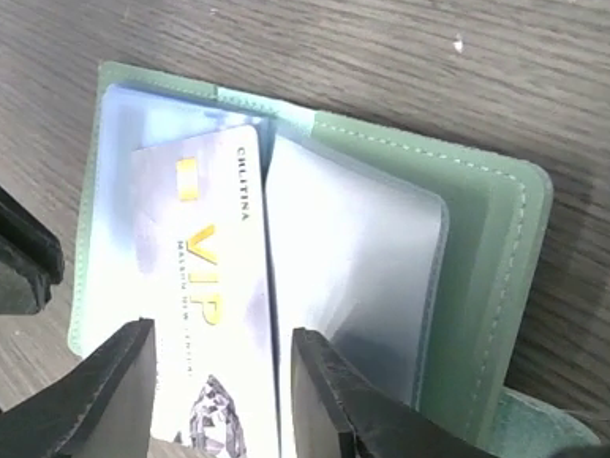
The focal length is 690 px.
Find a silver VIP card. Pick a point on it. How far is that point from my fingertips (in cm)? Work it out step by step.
Where the fingertips would meet: at (215, 340), depth ≈ 14.9 cm
Silver VIP card: at (199, 244), depth ≈ 18.1 cm
Forward = object depth − fingertip depth = 18.1 − 14.9 = 3.2 cm
Right of the fingertips ≈ -0.5 cm
Down from the fingertips ≈ -2.2 cm
Straight-line distance = √(forward² + right² + down²) = √(3.2² + (-0.5)² + (-2.2)²) = 3.9 cm
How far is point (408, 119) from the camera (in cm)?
14.5
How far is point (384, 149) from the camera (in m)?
0.15
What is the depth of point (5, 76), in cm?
29.0
